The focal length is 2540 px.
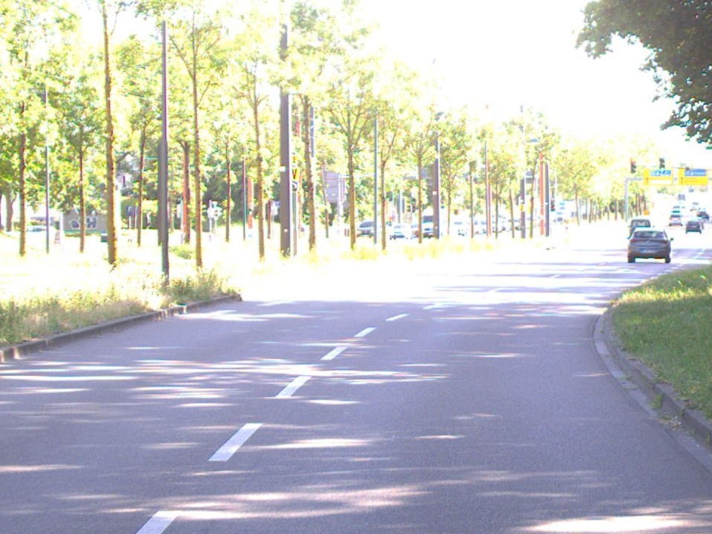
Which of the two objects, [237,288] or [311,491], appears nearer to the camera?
[311,491]

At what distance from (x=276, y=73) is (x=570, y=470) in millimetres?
46133

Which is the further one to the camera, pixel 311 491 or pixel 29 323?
pixel 29 323

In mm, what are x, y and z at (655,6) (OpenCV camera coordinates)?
(4982, -4312, 42160)

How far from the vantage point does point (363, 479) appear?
15347mm

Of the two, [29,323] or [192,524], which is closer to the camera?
[192,524]

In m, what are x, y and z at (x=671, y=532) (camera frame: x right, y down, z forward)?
(1.60, 1.34, 12.86)

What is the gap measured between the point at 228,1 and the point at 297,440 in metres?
33.8

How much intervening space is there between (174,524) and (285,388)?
10.5m

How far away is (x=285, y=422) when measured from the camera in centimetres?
1942

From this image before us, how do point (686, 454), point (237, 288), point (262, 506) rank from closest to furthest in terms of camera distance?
point (262, 506) < point (686, 454) < point (237, 288)

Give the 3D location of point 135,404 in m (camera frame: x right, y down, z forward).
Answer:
(-1.82, 1.13, 21.06)

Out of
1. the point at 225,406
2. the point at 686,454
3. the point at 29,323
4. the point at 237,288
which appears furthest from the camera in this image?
the point at 237,288

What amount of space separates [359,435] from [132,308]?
58.7 ft

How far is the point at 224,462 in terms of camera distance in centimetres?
1624

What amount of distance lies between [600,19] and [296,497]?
39.8 metres

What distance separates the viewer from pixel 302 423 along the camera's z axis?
19.5 meters

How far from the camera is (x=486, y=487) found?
589 inches

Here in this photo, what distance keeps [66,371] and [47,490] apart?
34.6 feet

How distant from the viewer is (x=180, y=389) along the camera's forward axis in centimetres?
2303

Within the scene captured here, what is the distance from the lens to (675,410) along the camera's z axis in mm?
21205

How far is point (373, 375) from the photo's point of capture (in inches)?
1008

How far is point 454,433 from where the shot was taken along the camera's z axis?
1884cm
